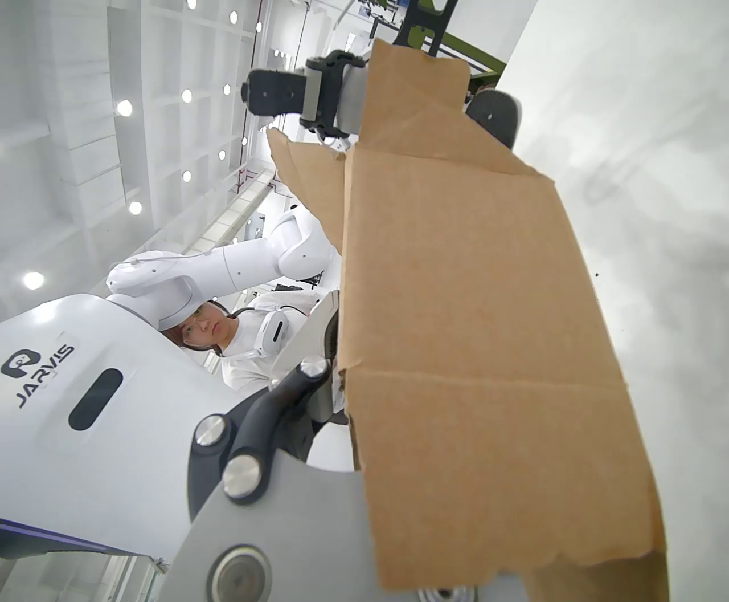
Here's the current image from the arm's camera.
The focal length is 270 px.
Relative to the camera, the carton at (x=474, y=320) sits at a depth of 0.07 m.
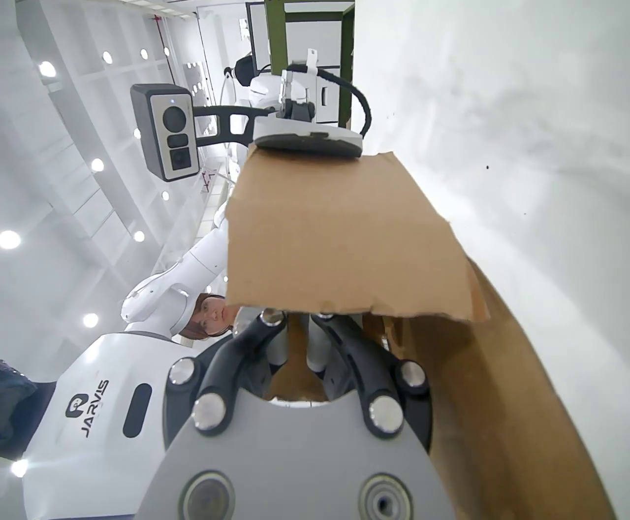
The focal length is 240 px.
Relative to the camera, the white table at (x=516, y=123) sits at a depth of 0.17 m.
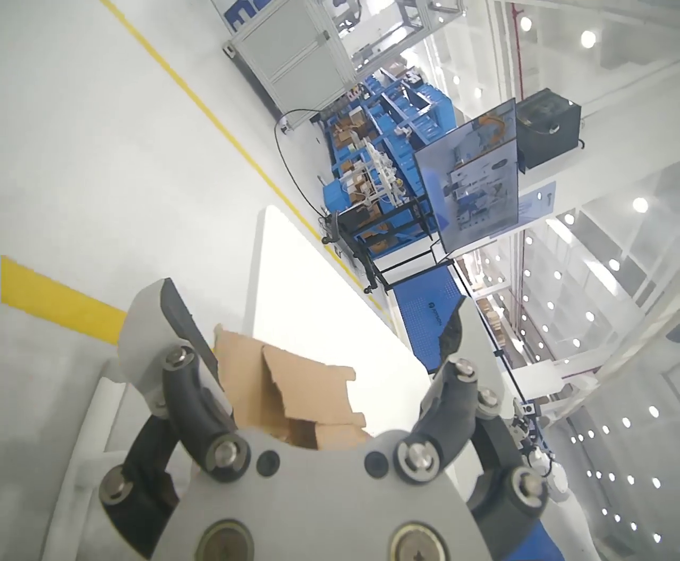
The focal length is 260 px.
Relative to the camera, the carton at (x=296, y=382) sits at a depth of 0.24 m.
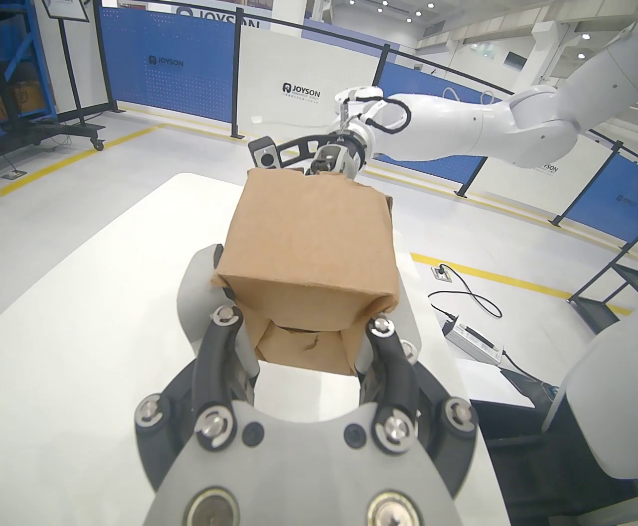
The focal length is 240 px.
Relative to the camera, the carton at (x=308, y=239) sits at a depth of 0.10 m.
